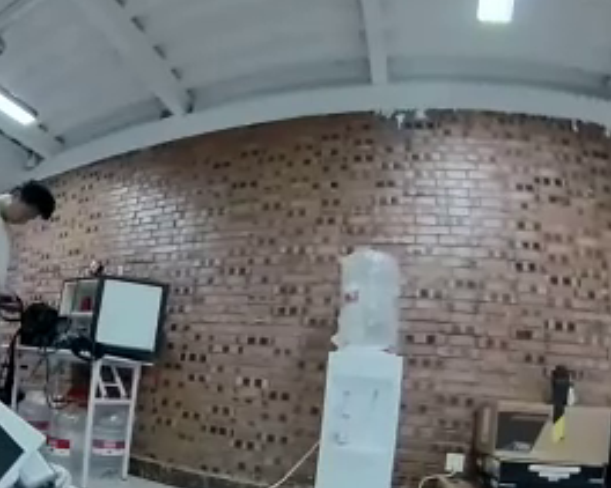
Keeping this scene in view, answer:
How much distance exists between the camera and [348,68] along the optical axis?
2.529 meters

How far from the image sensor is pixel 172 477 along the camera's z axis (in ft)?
5.356

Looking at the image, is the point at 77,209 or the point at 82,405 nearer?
the point at 82,405

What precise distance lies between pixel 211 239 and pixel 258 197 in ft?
1.283

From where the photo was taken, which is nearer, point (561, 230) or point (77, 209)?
point (561, 230)

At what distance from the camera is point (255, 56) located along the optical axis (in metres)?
2.514

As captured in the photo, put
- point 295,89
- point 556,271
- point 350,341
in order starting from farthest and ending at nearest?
point 295,89 → point 556,271 → point 350,341

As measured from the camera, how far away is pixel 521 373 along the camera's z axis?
156.7cm

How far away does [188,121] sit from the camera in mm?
2695

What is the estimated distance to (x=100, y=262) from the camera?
237.6cm

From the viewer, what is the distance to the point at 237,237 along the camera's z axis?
2188 millimetres

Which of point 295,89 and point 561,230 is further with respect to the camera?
point 295,89

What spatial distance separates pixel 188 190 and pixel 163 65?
3.330 feet

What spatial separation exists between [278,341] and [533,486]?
1407 millimetres

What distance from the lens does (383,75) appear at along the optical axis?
2412 millimetres

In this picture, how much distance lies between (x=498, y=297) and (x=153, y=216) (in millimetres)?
2220

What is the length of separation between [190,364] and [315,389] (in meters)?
0.780

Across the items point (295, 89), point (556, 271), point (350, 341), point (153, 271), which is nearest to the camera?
point (350, 341)

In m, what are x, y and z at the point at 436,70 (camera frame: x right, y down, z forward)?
(0.895, -1.225, 2.446)

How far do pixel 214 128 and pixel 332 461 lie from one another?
234.2 centimetres

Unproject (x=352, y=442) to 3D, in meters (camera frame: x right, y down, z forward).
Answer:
(0.211, 0.768, 1.228)

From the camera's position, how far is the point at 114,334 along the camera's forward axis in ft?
5.651

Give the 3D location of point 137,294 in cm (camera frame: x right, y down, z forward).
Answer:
(-96.2, 25.3, 187.0)
